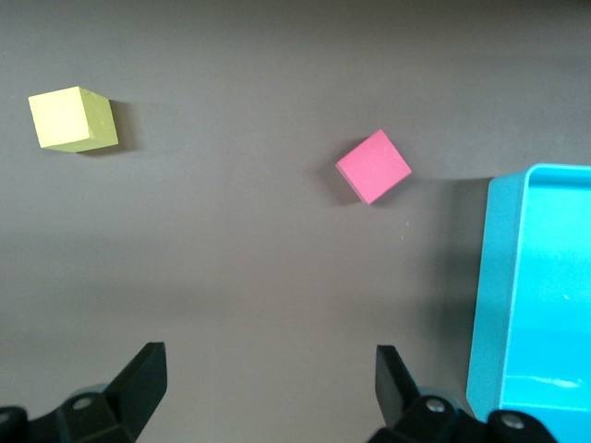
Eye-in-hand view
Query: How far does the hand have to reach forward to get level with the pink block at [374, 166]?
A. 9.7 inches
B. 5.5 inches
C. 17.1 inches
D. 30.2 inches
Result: A.
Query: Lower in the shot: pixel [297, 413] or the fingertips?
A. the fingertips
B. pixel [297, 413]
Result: B.
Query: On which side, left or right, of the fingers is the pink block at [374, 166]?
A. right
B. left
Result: A.
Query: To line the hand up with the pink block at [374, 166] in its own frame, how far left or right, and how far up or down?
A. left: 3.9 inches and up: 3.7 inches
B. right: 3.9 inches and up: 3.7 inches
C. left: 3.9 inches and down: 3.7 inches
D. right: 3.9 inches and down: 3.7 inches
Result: B.
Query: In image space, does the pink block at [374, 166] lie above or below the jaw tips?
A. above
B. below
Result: A.
